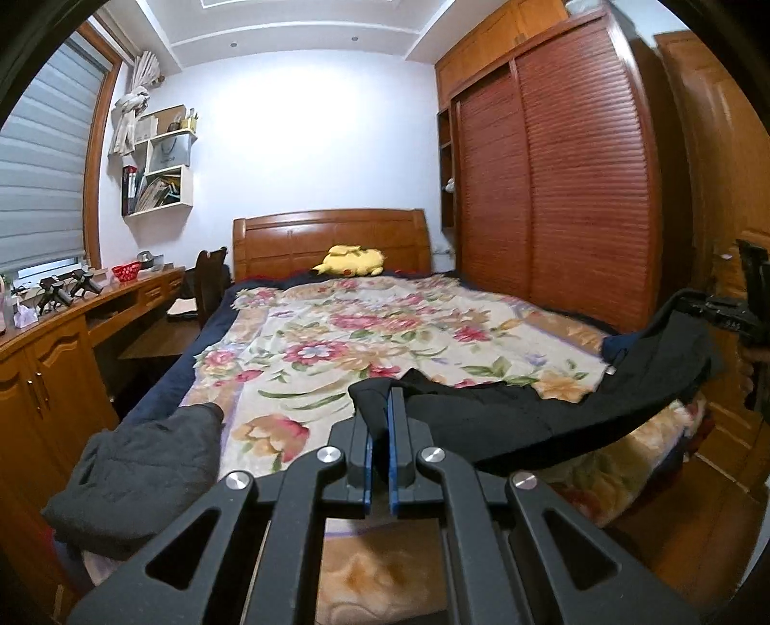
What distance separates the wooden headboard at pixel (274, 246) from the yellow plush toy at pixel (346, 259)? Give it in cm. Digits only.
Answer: 53.8
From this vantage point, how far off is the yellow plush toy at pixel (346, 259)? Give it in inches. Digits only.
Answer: 74.3
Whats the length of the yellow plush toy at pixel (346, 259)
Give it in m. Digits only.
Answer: 0.387
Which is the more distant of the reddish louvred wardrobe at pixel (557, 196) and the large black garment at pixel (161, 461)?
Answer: reddish louvred wardrobe
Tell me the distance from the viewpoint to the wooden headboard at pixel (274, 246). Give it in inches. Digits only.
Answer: 76.0
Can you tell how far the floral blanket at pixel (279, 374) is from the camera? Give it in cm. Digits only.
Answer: 75.9
